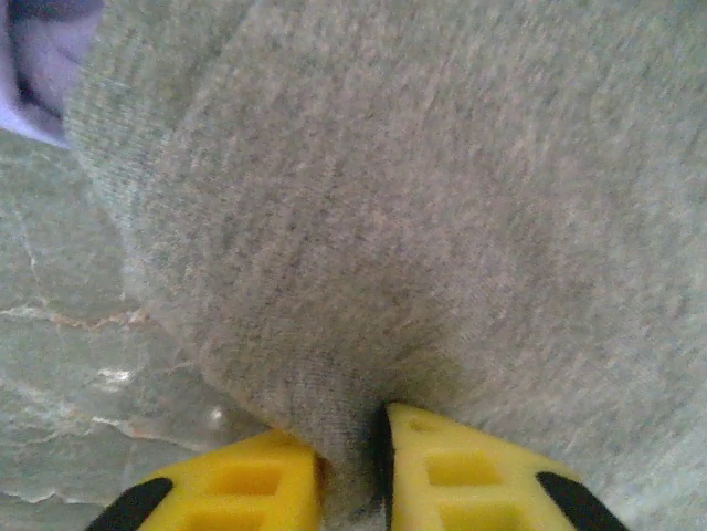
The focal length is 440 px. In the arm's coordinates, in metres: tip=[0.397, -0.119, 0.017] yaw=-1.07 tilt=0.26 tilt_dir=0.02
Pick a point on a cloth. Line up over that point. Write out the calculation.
Cloth: at (433, 205)
Where the gripper would land: (353, 427)
Gap right in the image ≈ 0.016 m
Gap up in the image ≈ 0.047 m
Image right, in the arm's axes = (cos(yaw), sin(yaw)) = (cos(-1.07), sin(-1.07)) = (0.480, -0.877)
Image up, in the arm's axes = (-sin(yaw), cos(yaw)) = (0.877, 0.480)
Move = gap right × image right + gap up × image up = 0.016 × (0.480, -0.877) + 0.047 × (0.877, 0.480) = (0.049, 0.009) m
New position = tip + move = (0.397, -0.119) + (0.049, 0.009) = (0.446, -0.110) m
Length of the move = √(0.049² + 0.009²) = 0.050 m
Lined up before moving (within 0.02 m)? 0.050 ≥ 0.02, so no
